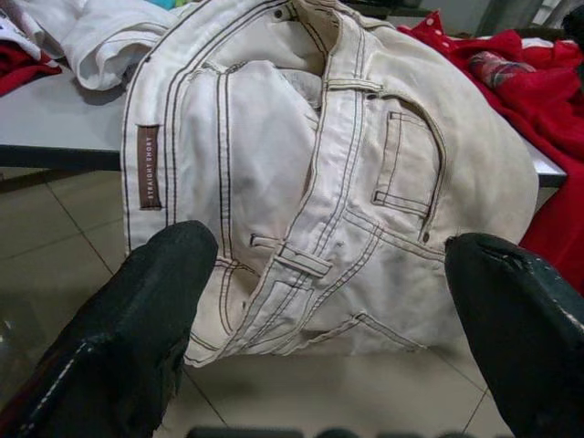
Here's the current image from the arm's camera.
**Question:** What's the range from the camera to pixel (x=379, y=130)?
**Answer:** 30.7 cm

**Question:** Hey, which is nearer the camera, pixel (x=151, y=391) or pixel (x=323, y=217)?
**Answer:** pixel (x=151, y=391)

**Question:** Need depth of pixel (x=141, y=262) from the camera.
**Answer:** 7.4 cm

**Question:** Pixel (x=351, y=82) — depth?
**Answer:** 33.7 cm

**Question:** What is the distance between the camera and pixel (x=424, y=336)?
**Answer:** 38.1 cm

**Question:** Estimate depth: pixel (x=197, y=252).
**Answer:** 9.1 cm

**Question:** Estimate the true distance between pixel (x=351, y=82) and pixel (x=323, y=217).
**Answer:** 14.4 cm

